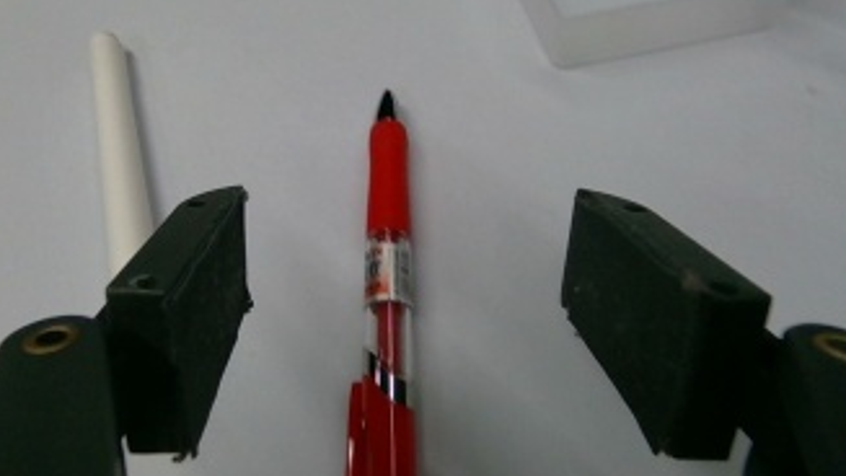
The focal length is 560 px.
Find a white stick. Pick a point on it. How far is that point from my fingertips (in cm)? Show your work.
Where the fingertips would meet: at (395, 216), depth: about 11.2 cm
White stick: at (117, 138), depth: about 19.1 cm
Forward = object depth - fingertip depth = 19.1 - 11.2 = 7.9 cm
Right of the fingertips: about -8.8 cm
Down from the fingertips: about -2.2 cm
Total distance = sqrt(forward^2 + right^2 + down^2) = sqrt(7.9^2 + (-8.8)^2 + (-2.2)^2) = 12.0 cm
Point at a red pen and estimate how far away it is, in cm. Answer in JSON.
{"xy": [389, 197], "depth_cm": 15.2}
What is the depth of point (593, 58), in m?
0.181
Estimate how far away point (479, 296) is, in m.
0.141
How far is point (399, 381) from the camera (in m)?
0.125
